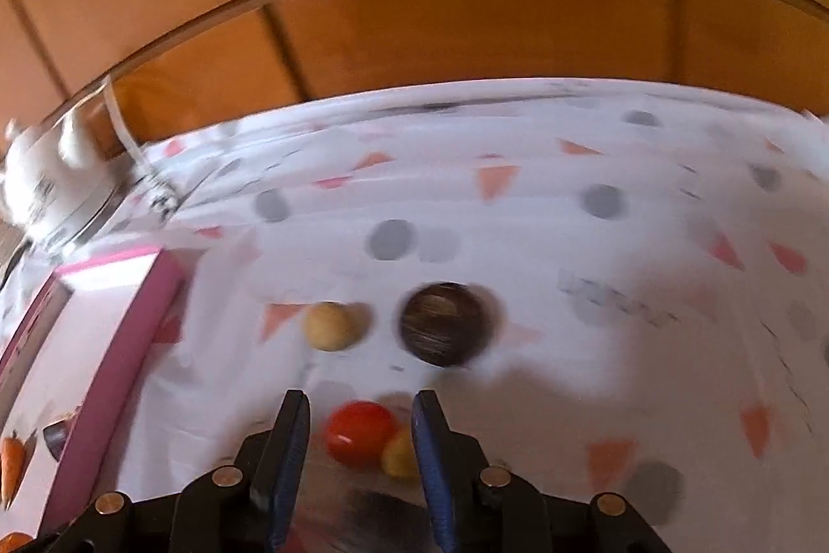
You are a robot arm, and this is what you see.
Would moving the gripper rightward in the image take it from the white kettle toward the red fruit at pixel 359,428?
=> yes
Reading the image from right to left, which do you come to first, the white kettle or the red fruit at pixel 359,428?
=> the red fruit
If the photo were flipped upside down, which of the white kettle or the red fruit at pixel 359,428 would end up nearer the top edge?
=> the red fruit
Suppose you skip the red fruit at pixel 359,428 except when it is farther from the camera than the white kettle. Do you skip the red fruit at pixel 359,428?
=> yes
Suppose a depth sensor's output is colored so far things are bright and near things are dark. Which of the red fruit at pixel 359,428 or the white kettle shows up darker?
=> the red fruit
